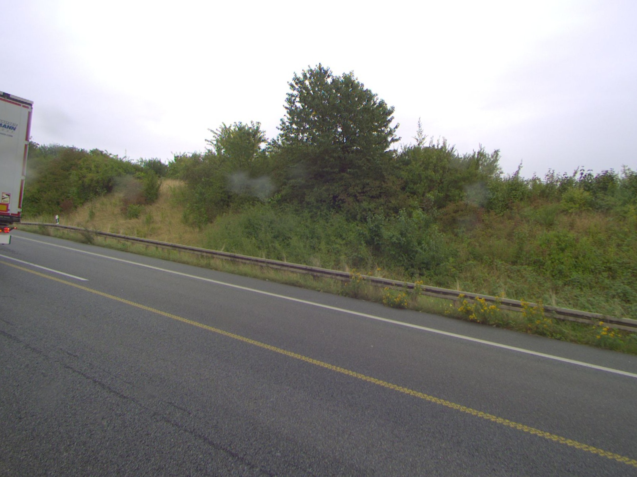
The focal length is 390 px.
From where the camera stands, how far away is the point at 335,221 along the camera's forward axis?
20353 mm

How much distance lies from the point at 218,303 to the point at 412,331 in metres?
4.29

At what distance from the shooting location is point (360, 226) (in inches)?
821

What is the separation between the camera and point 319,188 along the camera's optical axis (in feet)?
74.9

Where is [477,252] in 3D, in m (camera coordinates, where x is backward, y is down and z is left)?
(-16.73, 0.57, -6.81)

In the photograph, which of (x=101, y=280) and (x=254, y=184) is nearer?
(x=101, y=280)

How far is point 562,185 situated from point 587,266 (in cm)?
699

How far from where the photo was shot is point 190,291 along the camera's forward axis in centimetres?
977

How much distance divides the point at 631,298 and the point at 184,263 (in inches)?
679

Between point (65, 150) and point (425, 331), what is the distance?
174 feet

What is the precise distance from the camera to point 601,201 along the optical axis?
17.8 metres

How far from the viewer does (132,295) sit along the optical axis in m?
8.16

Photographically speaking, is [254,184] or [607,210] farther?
[254,184]

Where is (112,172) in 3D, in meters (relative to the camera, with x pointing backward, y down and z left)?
(-37.21, -5.90, 19.26)

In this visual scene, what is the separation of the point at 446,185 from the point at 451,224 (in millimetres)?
2052

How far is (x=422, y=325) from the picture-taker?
927 cm

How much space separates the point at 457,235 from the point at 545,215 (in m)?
3.94

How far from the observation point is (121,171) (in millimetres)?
37041

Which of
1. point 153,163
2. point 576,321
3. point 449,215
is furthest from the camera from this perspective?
point 153,163

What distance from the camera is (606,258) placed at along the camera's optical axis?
583 inches

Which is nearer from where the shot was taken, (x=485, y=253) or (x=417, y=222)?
(x=485, y=253)

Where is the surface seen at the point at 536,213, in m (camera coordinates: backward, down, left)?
(-18.60, -1.15, -10.40)

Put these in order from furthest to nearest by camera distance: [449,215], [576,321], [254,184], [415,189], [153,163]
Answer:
[153,163]
[254,184]
[415,189]
[449,215]
[576,321]
